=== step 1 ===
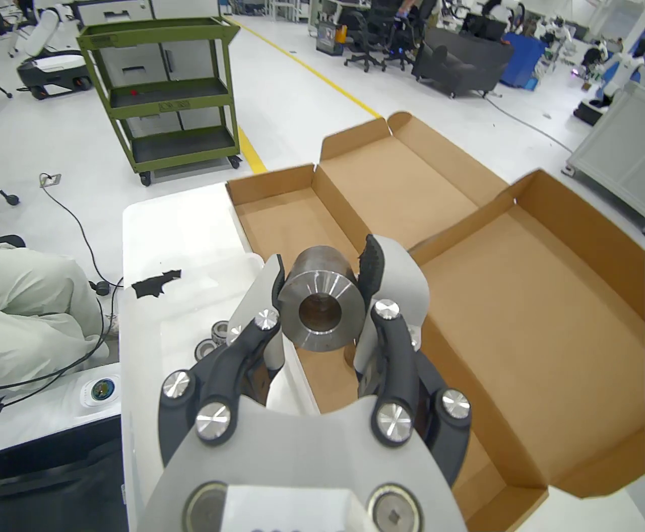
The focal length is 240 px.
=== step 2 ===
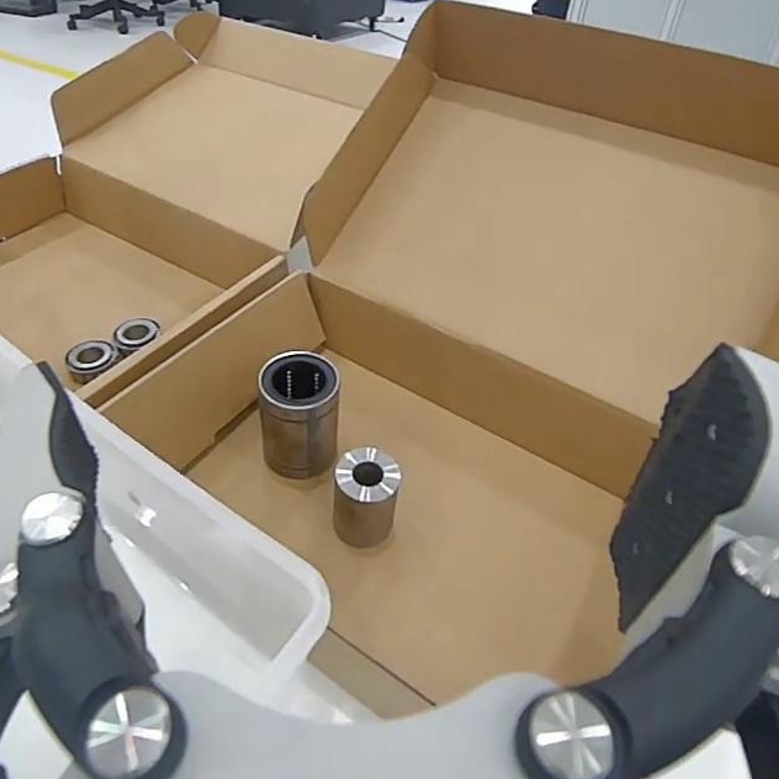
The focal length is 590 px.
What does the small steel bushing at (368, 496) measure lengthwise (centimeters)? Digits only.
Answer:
6.3
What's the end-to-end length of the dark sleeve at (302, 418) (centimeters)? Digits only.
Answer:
8.5
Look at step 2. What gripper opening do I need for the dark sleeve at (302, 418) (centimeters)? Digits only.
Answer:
4.7
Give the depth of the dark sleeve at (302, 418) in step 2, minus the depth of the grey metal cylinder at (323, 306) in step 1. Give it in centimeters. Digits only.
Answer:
24.6
